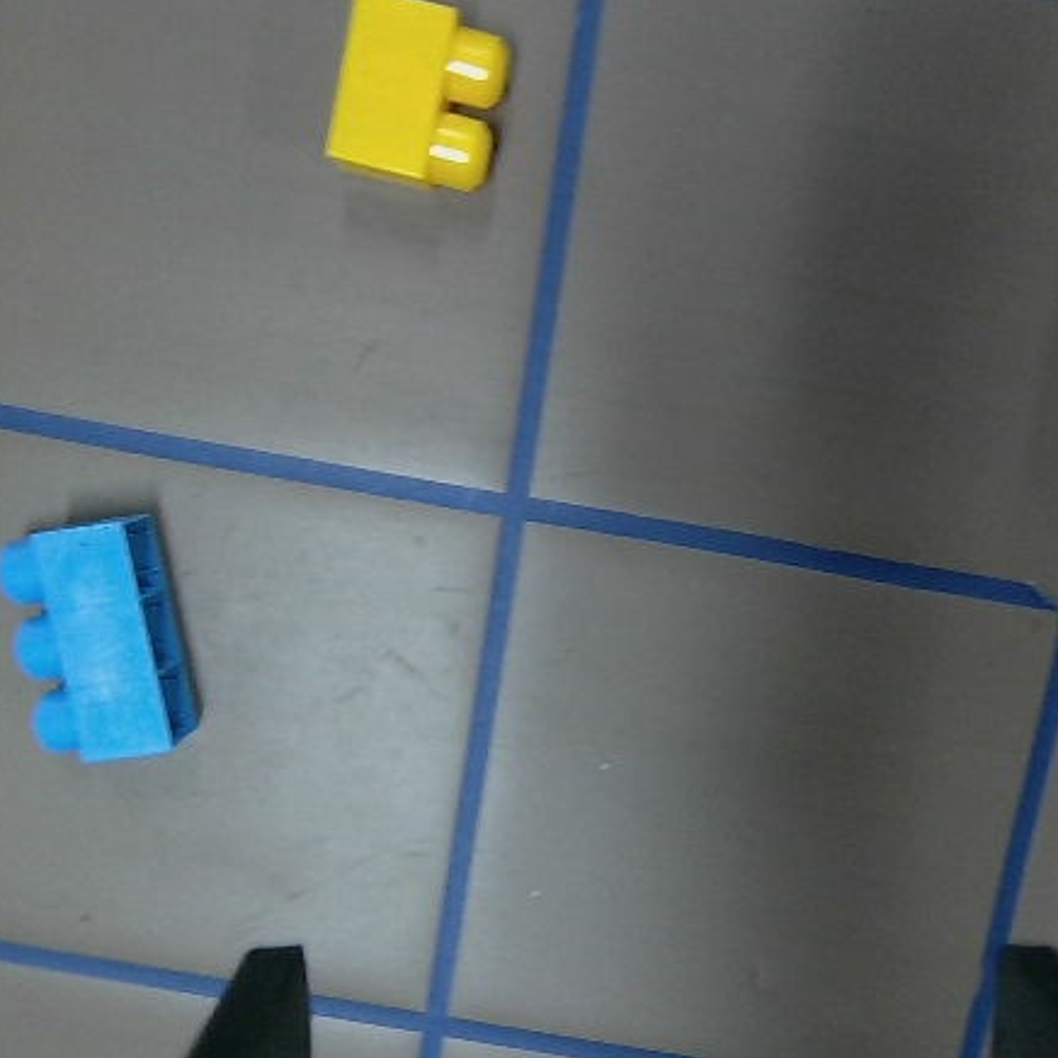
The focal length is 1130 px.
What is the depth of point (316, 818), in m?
0.492
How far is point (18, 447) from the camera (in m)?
0.467
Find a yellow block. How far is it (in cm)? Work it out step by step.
Position in the image: (411, 64)
Opposite edges: (340, 74), (493, 104)
Span in pixels = √((493 - 340)² + (104 - 74)²) = 156 px
Actual span ≈ 5.7 cm
Depth = focal length · actual span / span in pixels = 1130 · 5.7 / 156 = 41.3 cm
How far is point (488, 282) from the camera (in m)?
0.458
